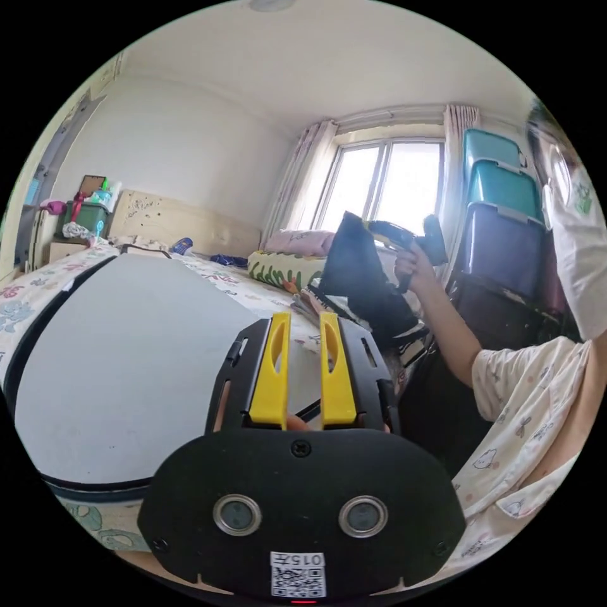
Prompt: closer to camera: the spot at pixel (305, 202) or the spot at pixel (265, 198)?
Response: the spot at pixel (305, 202)

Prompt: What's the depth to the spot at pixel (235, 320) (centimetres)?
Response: 50 cm

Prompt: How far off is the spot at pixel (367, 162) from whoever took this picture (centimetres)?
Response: 216 cm

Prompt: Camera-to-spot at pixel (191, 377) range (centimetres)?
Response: 22 cm

